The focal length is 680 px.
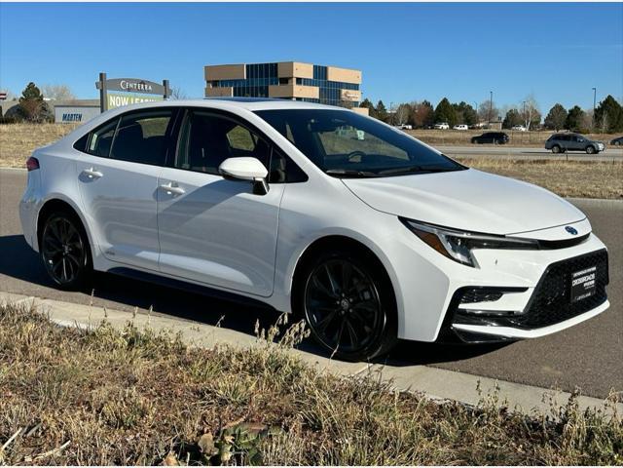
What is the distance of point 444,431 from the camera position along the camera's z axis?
3.04m

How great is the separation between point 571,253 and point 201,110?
2.96 m

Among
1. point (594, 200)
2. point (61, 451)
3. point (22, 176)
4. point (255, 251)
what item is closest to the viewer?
point (61, 451)

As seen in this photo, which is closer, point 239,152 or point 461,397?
point 461,397

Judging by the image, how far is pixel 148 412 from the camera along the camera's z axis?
3215 mm

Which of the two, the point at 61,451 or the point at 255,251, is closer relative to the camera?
the point at 61,451

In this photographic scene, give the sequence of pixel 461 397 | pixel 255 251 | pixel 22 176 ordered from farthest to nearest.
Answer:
pixel 22 176
pixel 255 251
pixel 461 397

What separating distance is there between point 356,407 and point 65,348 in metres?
1.90

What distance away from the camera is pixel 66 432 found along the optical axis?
119 inches

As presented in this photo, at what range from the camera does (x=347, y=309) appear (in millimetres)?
4355

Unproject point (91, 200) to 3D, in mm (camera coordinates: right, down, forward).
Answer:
(-1876, -286, 5824)

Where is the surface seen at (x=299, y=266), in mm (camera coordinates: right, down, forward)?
(-81, 217, 4551)

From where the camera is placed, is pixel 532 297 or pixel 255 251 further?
pixel 255 251

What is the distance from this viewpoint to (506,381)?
4.19 metres

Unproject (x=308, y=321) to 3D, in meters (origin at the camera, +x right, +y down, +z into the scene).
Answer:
(-0.02, 0.58, 4.55)

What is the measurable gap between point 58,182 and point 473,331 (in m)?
3.99

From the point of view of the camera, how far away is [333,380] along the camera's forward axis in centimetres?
368

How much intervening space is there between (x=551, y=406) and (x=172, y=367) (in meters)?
2.02

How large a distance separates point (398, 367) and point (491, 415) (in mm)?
1245

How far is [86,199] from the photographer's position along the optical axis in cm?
587

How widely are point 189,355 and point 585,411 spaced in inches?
86.5

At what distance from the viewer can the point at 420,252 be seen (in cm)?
399

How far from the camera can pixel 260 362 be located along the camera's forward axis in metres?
3.85
